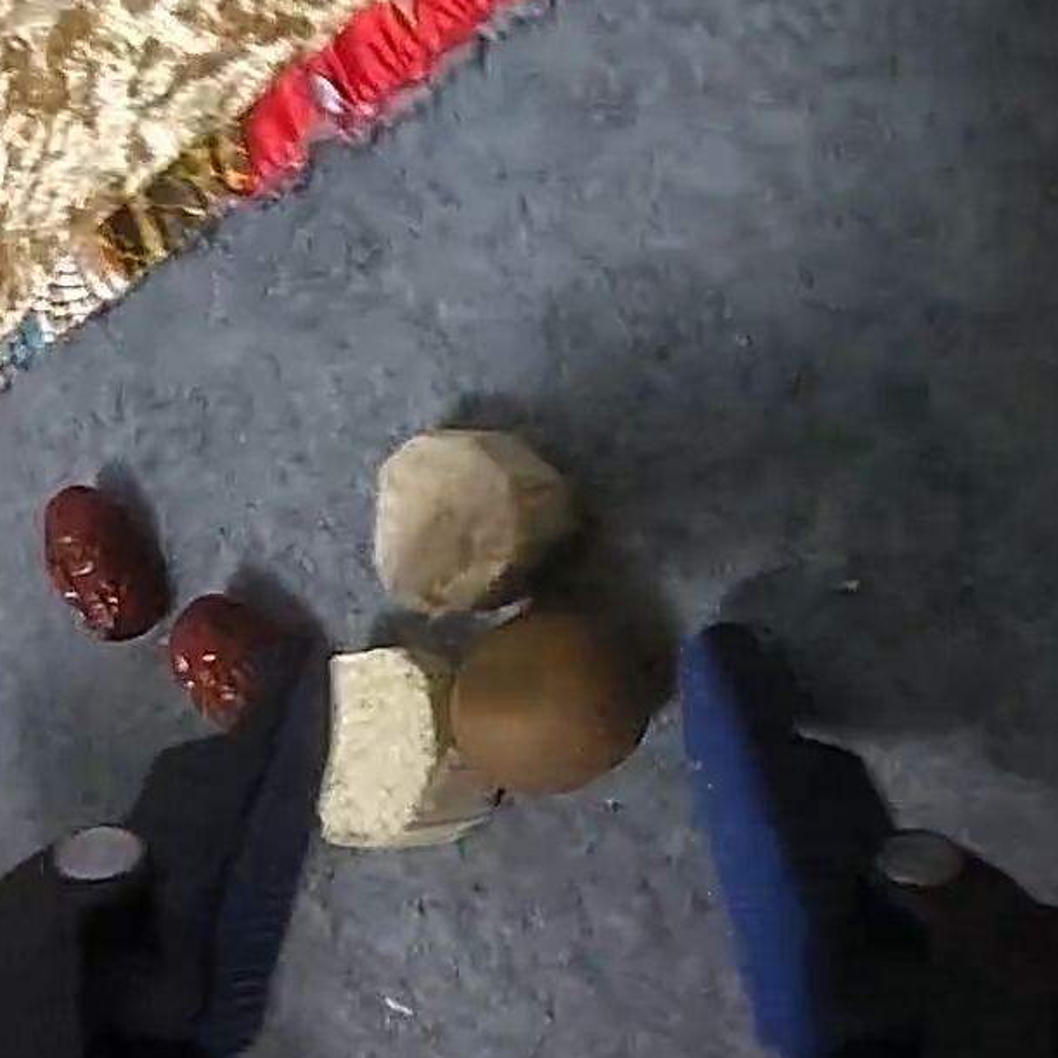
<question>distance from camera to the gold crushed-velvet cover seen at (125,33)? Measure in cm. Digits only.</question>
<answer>21.3</answer>
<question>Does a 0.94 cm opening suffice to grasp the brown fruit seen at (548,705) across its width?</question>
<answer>no</answer>
